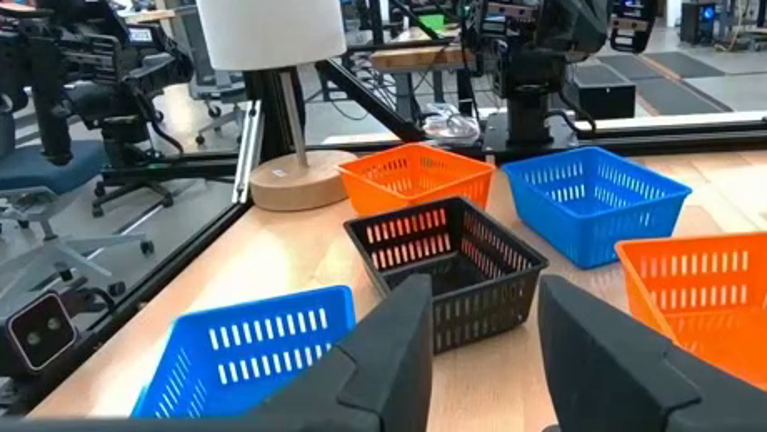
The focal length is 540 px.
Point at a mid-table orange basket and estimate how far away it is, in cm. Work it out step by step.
Position in the image: (414, 175)
Endpoints: (343, 183), (493, 172)
Size in the image = sqrt((493 - 343)^2 + (183 - 172)^2) = 150 px
Real size ≈ 16.3 cm
Depth = focal length * real size / size in the image = 540 * 16.3 / 150 = 58.7 cm
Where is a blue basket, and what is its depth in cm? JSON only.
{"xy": [242, 346], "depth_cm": 35.4}
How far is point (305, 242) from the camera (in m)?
0.561
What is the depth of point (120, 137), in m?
0.823
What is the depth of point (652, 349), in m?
0.073
